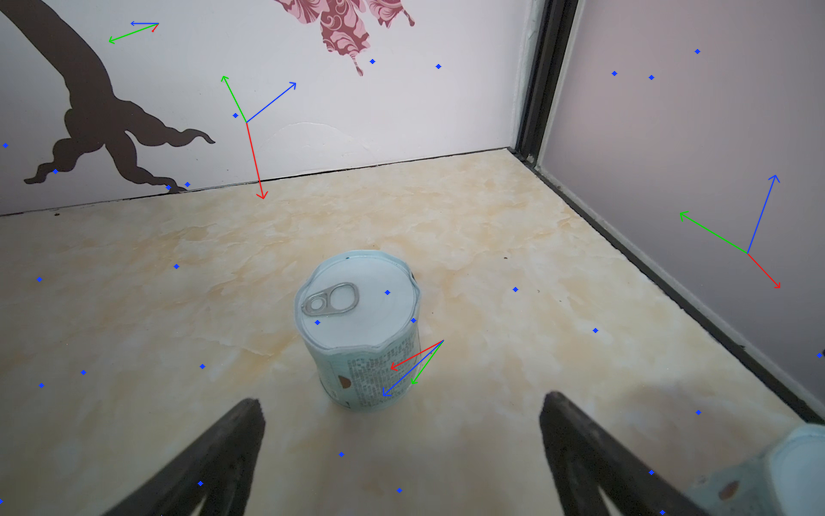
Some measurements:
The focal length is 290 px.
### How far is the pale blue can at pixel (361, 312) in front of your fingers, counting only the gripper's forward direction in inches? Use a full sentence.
The forward offset of the pale blue can at pixel (361, 312) from the gripper's fingertips along the tool axis is 2.7 inches.

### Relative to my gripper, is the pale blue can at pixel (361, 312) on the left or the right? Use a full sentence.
Relative to the gripper, the pale blue can at pixel (361, 312) is on the left.

